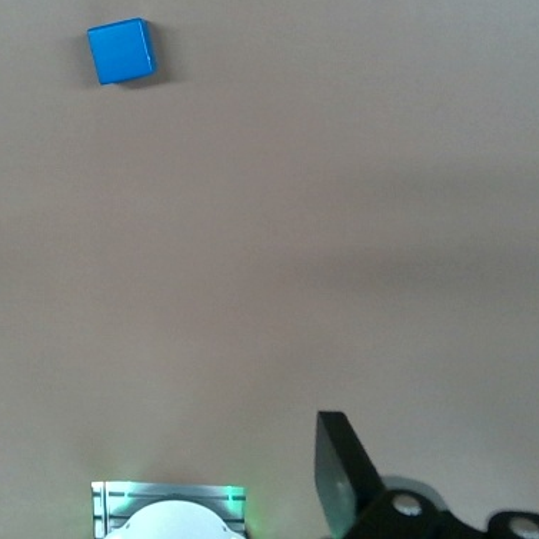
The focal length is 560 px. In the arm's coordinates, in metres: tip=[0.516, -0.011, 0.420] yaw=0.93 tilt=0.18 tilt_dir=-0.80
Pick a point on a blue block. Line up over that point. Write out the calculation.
Blue block: at (122, 45)
Spot straight below the gripper: (193, 161)
Gap right in the picture ≈ -0.060 m
Gap up in the picture ≈ 0.115 m
Picture right, in the arm's axes = (cos(yaw), sin(yaw)) = (cos(0.93), sin(0.93)) = (0.598, 0.802)
Picture up, in the arm's axes = (-sin(yaw), cos(yaw)) = (-0.802, 0.598)
Move = gap right × picture right + gap up × picture up = -0.060 × (0.598, 0.802) + 0.115 × (-0.802, 0.598) = (-0.128, 0.021) m
Target = tip + move = (0.516, -0.011) + (-0.128, 0.021) = (0.388, 0.010) m
Distance to move = √((-0.128)² + 0.021²) = 0.130 m
Lined up before moving (within 0.02 m)? 0.130 ≥ 0.02, so no
